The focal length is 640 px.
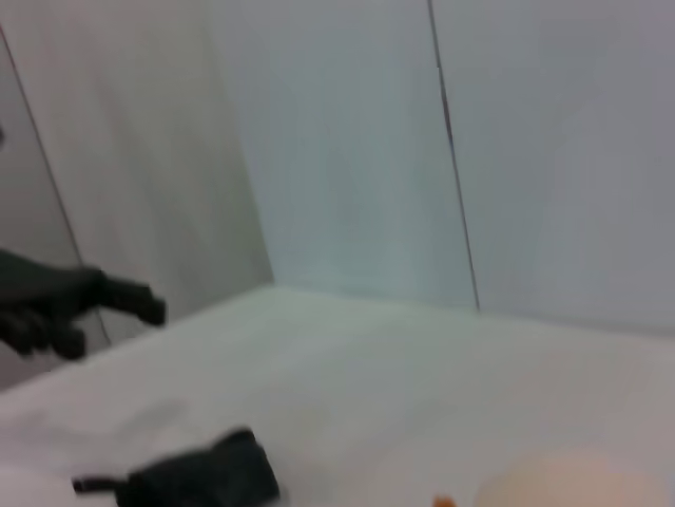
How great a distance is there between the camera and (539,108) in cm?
55.6

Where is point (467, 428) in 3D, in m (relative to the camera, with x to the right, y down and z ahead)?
(0.083, 0.117, 0.433)

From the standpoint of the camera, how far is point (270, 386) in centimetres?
57.2

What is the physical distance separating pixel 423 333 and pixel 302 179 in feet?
1.023

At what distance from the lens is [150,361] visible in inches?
27.71

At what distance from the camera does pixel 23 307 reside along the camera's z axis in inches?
16.44

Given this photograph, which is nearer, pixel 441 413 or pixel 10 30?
pixel 441 413

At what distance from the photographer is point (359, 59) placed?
698 mm

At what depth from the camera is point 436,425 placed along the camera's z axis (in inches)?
17.57

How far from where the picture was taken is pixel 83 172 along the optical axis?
67.35 inches

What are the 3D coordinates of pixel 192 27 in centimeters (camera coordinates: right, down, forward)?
(-28.0, -41.9, 118.6)

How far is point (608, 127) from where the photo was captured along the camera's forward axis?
0.516 m

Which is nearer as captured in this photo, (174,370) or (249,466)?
(249,466)

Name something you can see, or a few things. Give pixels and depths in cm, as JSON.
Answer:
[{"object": "rag", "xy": [200, 477], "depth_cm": 41.5}]

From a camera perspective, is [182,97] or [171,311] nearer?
[182,97]

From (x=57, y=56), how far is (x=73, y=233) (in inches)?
20.52

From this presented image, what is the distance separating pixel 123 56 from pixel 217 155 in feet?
1.142

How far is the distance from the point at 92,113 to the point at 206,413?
1232mm
